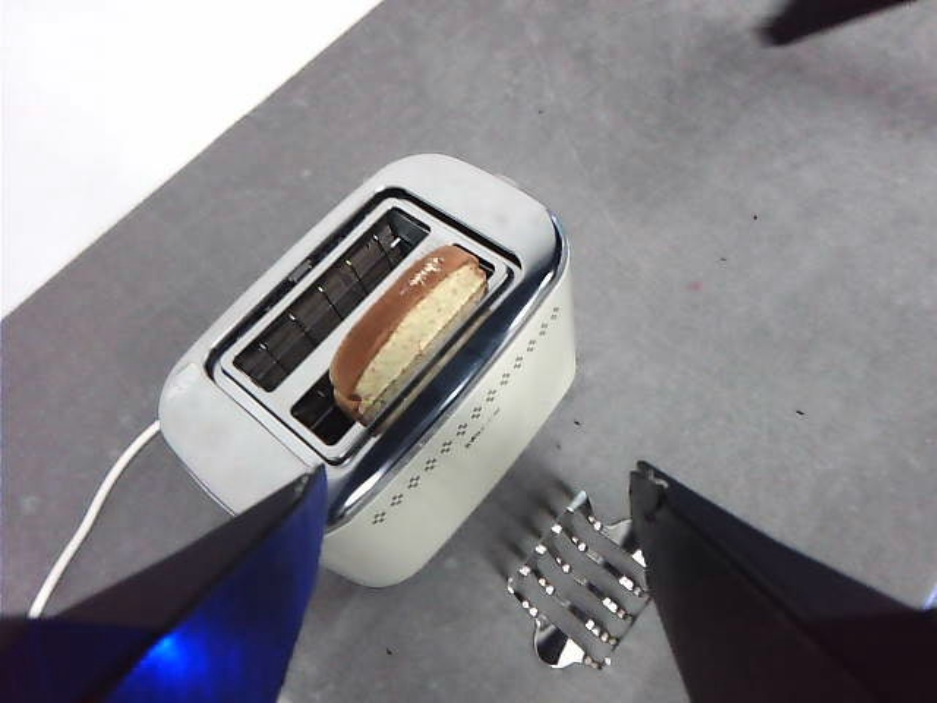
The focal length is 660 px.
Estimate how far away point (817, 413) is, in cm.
49.9
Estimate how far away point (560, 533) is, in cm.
48.7
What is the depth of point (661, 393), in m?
0.527
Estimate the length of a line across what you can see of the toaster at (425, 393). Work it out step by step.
Physical size ≈ 21.3 cm
Opposite edges: (277, 262), (508, 467)
Size in pixels = sqrt((508 - 277)^2 + (467 - 262)^2) = 309 px
